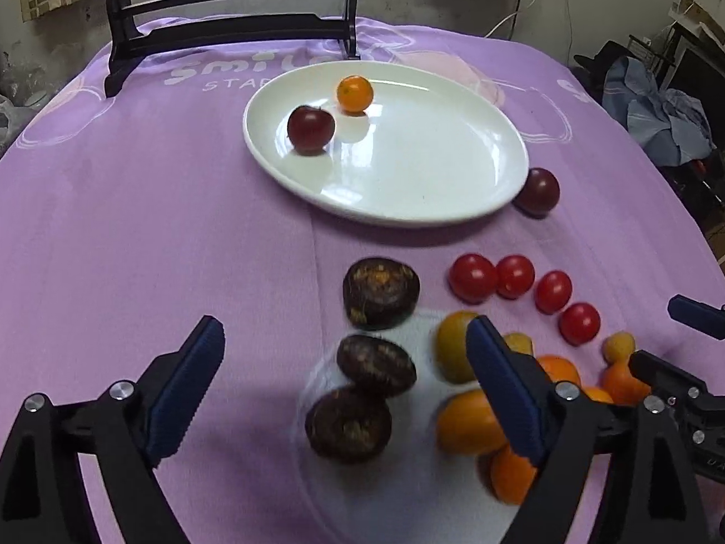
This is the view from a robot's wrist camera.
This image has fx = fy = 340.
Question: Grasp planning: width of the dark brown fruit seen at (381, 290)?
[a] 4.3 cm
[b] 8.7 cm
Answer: a

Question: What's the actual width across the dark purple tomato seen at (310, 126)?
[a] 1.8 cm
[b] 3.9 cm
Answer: b

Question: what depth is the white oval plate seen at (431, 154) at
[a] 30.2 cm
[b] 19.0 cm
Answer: a

